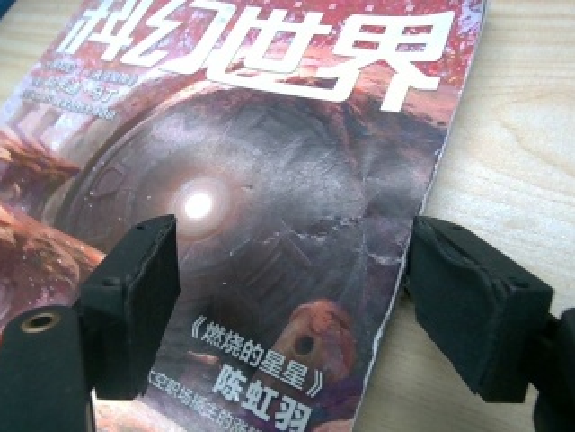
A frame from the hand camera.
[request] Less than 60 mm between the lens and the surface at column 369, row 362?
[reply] nope
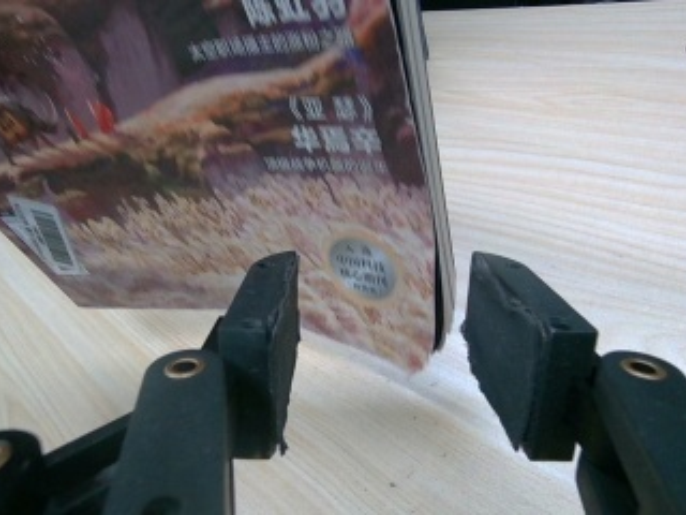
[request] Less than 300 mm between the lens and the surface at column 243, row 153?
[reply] yep
